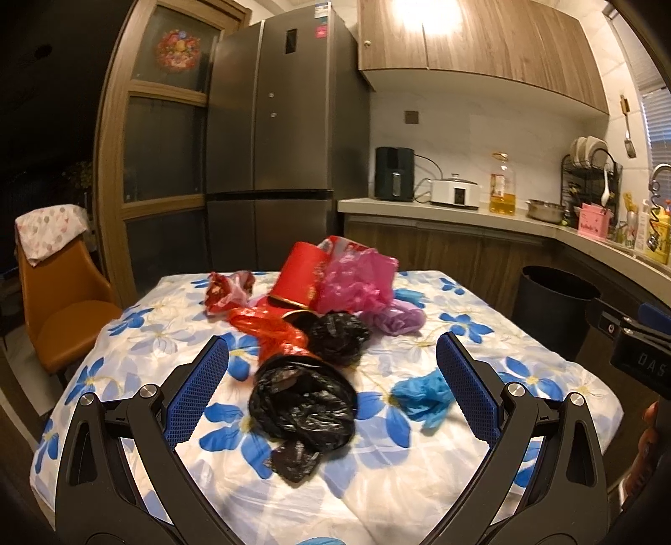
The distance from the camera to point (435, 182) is 120 centimeters.
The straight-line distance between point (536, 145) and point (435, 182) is 84 centimeters.
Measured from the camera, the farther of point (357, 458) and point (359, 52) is point (359, 52).
